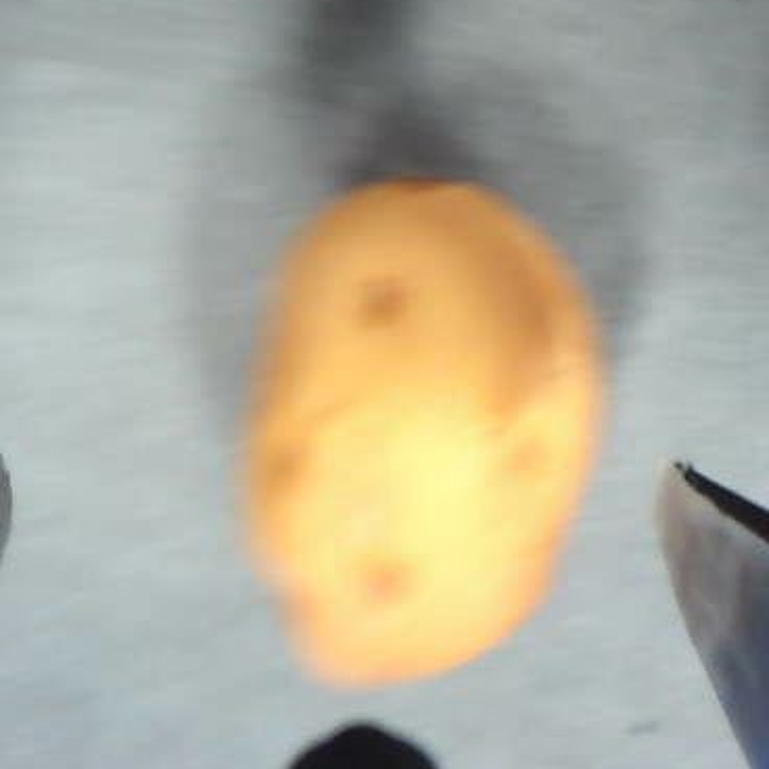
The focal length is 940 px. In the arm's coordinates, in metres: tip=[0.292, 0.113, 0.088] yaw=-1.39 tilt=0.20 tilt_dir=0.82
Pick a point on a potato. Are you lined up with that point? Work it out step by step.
Potato: at (425, 421)
Where the gripper would land: (368, 420)
Offset right in the picture ≈ 0.010 m
Offset up in the picture ≈ 0.001 m
Picture right, in the arm's axes = (cos(yaw), sin(yaw)) = (cos(-1.39), sin(-1.39)) = (0.180, -0.984)
Picture up, in the arm's axes = (-sin(yaw), cos(yaw)) = (0.984, 0.180)
Move = offset right · picture right + offset up · picture up = 0.010 · (0.180, -0.984) + 0.001 · (0.984, 0.180) = (0.003, -0.010) m
Goal = tip + move = (0.292, 0.113) + (0.003, -0.010) = (0.295, 0.103) m
Length of the move = √(0.003² + (-0.010)²) = 0.010 m
Lined up (within 0.02 m)? 0.010 < 0.02, so yes
